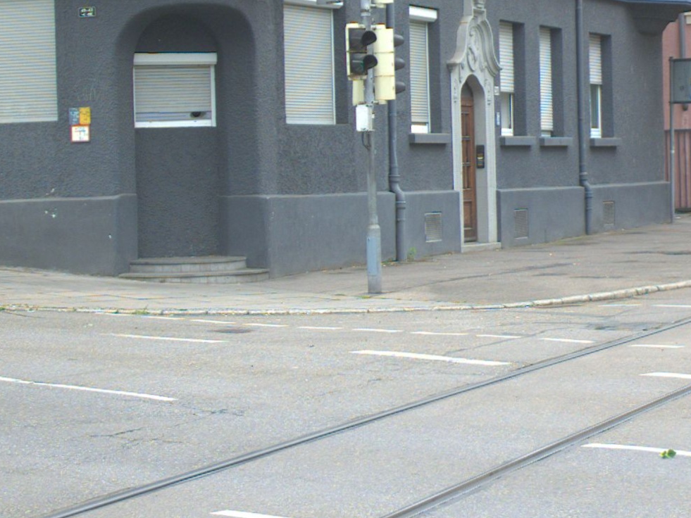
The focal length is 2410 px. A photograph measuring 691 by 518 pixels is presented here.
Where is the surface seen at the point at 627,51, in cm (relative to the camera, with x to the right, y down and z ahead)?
(500, -366, 4270)

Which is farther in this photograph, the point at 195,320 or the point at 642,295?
the point at 642,295

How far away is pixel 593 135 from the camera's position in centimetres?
4027

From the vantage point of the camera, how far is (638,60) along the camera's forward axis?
141 ft

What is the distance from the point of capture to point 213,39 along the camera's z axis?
1143 inches

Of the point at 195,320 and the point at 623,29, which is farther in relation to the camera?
the point at 623,29

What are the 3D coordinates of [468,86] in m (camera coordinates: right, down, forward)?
(1.78, -2.49, 34.97)

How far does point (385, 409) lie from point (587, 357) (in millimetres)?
3876

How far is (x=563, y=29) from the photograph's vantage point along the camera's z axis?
1562 inches

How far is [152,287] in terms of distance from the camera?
87.7 feet

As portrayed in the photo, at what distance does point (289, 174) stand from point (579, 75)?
11996 mm

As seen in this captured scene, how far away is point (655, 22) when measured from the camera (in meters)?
43.8

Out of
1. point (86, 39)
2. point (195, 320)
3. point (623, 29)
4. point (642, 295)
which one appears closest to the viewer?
point (195, 320)

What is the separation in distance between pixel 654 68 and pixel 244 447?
3179 cm

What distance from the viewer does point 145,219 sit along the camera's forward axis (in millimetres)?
28510

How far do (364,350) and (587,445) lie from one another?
6125 mm

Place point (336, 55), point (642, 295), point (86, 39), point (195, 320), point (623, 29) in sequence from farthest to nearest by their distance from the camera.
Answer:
point (623, 29) > point (336, 55) > point (86, 39) > point (642, 295) > point (195, 320)

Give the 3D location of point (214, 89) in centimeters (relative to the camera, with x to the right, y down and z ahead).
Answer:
(-159, -205, 2923)

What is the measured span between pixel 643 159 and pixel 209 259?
16319mm

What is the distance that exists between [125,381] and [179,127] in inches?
515

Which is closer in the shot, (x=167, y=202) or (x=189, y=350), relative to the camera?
(x=189, y=350)

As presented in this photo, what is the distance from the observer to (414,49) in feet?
108

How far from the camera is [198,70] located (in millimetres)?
29147
